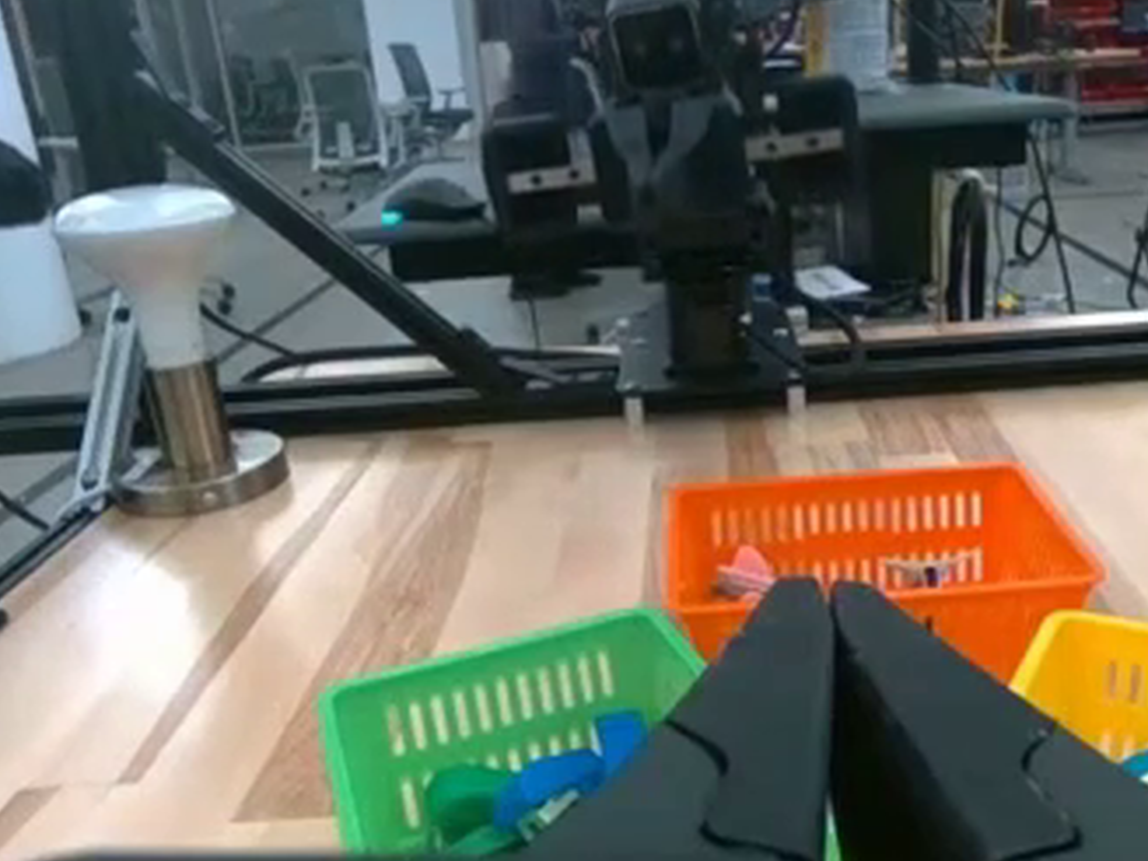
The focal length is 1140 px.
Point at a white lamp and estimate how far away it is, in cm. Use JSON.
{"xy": [145, 232], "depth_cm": 59.7}
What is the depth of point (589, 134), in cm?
56.0
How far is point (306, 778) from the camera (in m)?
0.405
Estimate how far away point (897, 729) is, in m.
0.075
